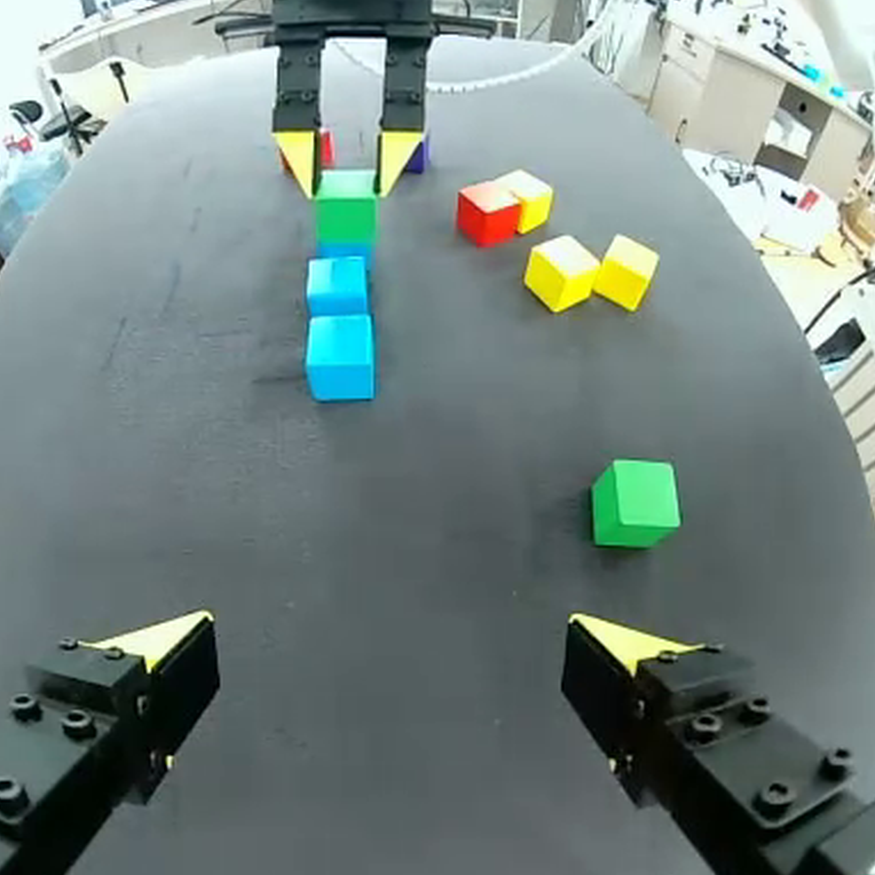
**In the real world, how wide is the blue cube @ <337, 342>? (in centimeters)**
3.1 centimeters.

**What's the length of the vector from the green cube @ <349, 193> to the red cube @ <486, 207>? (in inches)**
3.9 inches.

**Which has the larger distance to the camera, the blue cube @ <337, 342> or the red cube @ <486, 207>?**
The red cube.

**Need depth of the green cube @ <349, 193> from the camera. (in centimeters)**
21.9 centimeters.

